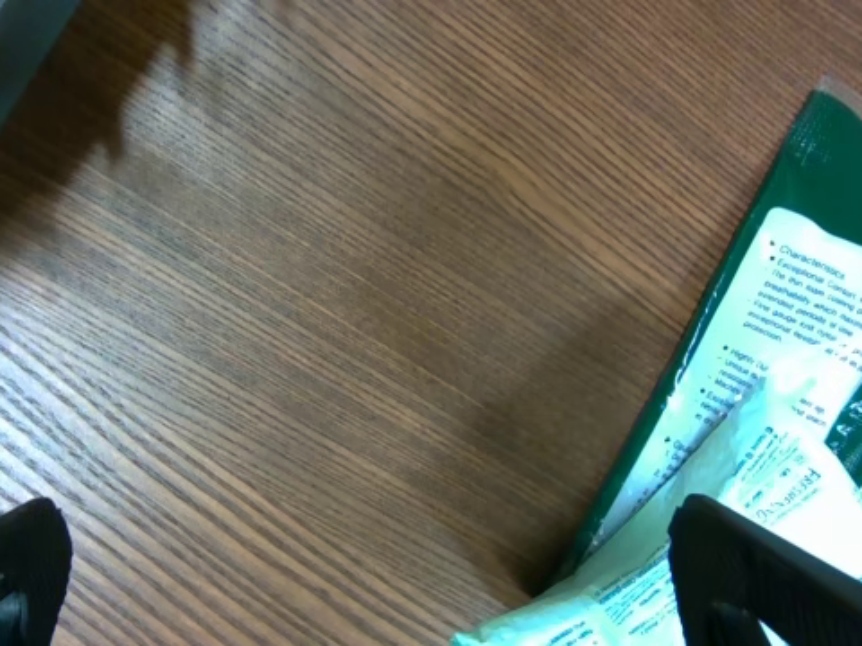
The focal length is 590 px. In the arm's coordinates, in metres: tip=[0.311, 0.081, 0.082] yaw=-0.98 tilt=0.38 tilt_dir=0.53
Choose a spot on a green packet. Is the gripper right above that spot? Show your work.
Green packet: pixel (828, 280)
Where the gripper would land: (363, 407)
Error right in the image ≈ 0.141 m
Error up in the image ≈ 0.043 m
Image right, in the arm's axes = (cos(yaw), sin(yaw)) = (cos(-0.98), sin(-0.98)) = (0.557, -0.830)
Image up, in the arm's axes = (-sin(yaw), cos(yaw)) = (0.830, 0.557)
Move = error right × image right + error up × image up = 0.141 × (0.557, -0.830) + 0.043 × (0.830, 0.557) = (0.114, -0.093) m
Goal = tip + move = (0.311, 0.081) + (0.114, -0.093) = (0.425, -0.012) m
Distance to move = √(0.114² + (-0.093)²) = 0.147 m
Lined up (within 0.02 m)? 0.147 ≥ 0.02, so no
